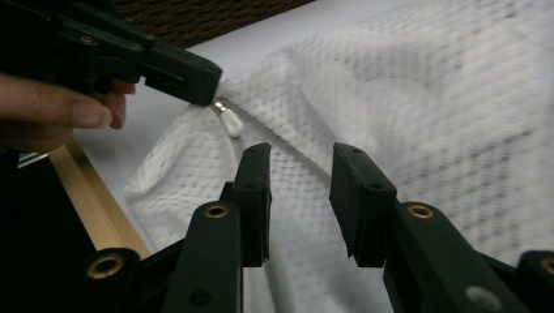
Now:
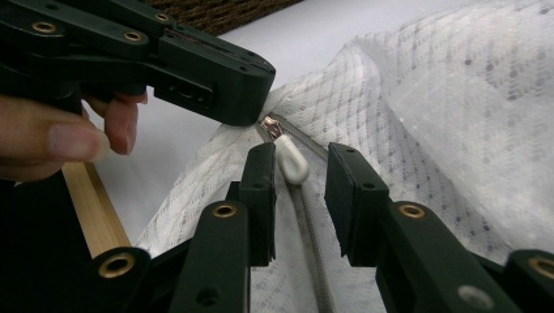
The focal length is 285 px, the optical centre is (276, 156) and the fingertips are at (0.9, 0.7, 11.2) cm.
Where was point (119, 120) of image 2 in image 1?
[115, 104]
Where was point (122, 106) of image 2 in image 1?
[115, 95]
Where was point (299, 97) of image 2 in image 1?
[237, 86]
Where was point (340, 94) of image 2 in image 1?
[266, 84]
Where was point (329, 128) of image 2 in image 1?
[258, 106]
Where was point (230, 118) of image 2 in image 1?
[194, 99]
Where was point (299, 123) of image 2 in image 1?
[238, 103]
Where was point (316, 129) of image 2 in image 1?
[249, 107]
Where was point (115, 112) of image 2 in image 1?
[111, 99]
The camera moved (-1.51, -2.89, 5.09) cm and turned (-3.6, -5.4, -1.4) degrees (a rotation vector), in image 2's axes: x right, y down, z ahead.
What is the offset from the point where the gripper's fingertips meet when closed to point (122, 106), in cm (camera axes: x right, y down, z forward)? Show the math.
Match in image 1: (115, 95)
Lens distortion: small
Corrected for the turn = (115, 95) rotated by (3.6, 5.4, 1.4) degrees = (148, 76)
Shift in y = 76 - 106 = -30 px
Pixels from centre = 76 - 156 = -80 px
Depth = (focal length × move down - pixels from centre × move ahead) / shift = (285 × (-2.89) - (-80) × 5.09) / (-30) = (-823.65 - (-407.2)) / (-30) = -416.45 / (-30) = 13.9 cm
Right of the camera = (x - centre x) × depth / focal length = (122 - 276) × 13.9 / 285 = -7.5 cm
Down from the camera = (y - centre y) × depth / focal length = (106 - 156) × 13.9 / 285 = -2.4 cm
Offset = (right, down, depth) - fingertips = (-7.5, -2.4, 13.9) - (0.9, 0.7, 11.2) = (-8.4, -3.1, 2.7) cm
Is that point where the fingertips would close? no
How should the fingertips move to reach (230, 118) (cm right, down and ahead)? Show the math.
Match in image 1: (194, 99)
Lens distortion: small
Corrected for the turn = (194, 99) rotated by (3.6, 5.4, 1.4) degrees = (223, 80)
Shift in y = 80 - 118 = -38 px
Pixels from centre = 80 - 156 = -76 px
Depth = (focal length × move down - pixels from centre × move ahead) / shift = (285 × (-2.89) - (-76) × 5.09) / (-38) = (-823.65 - (-386.84)) / (-38) = -436.81 / (-38) = 11.5 cm
Right of the camera = (x - centre x) × depth / focal length = (230 - 276) × 11.5 / 285 = -1.9 cm
Down from the camera = (y - centre y) × depth / focal length = (118 - 156) × 11.5 / 285 = -1.5 cm
Offset = (right, down, depth) - fingertips = (-1.9, -1.5, 11.5) - (0.9, 0.7, 11.2) = (-2.8, -2.2, 0.3) cm
Is that point where the fingertips would close? no
